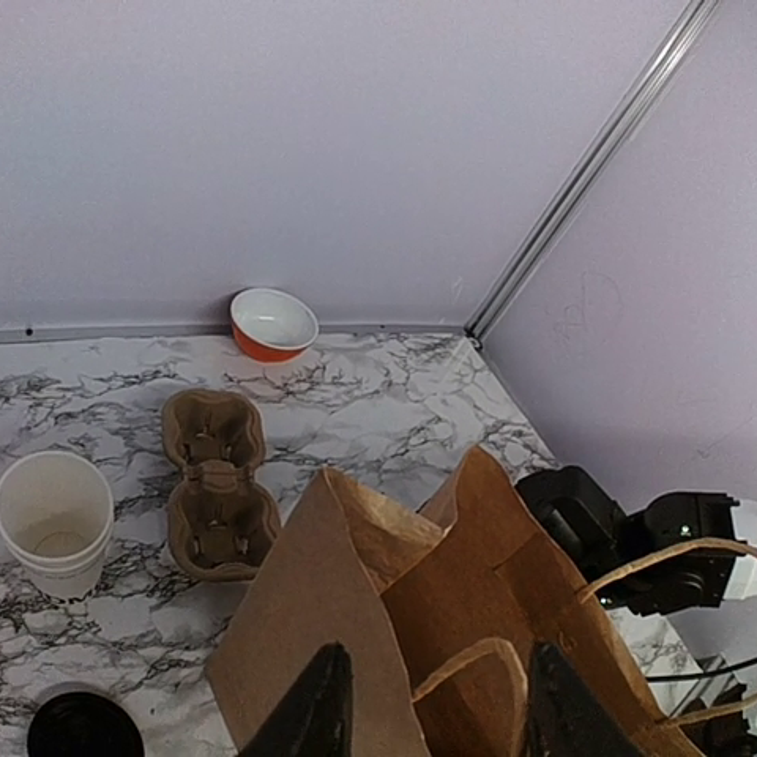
> From the camera, how far is the pulp carrier? [cm]
45.9
> Does aligning the hand with the pulp carrier involve moving right? Yes or no?
No
